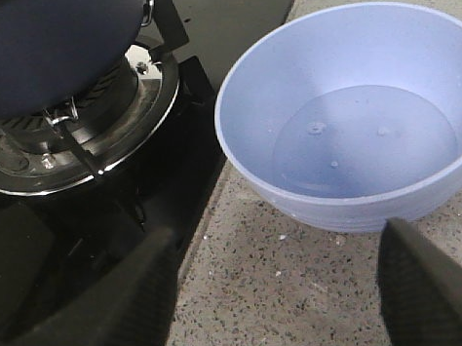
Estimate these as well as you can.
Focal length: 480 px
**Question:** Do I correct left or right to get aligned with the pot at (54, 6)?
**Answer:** left

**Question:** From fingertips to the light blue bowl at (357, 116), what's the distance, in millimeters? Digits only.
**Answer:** 206

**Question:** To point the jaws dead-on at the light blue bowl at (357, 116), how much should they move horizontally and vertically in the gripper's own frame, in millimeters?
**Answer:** right by 53 / down by 32

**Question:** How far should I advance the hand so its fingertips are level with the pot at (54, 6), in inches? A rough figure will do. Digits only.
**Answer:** 8

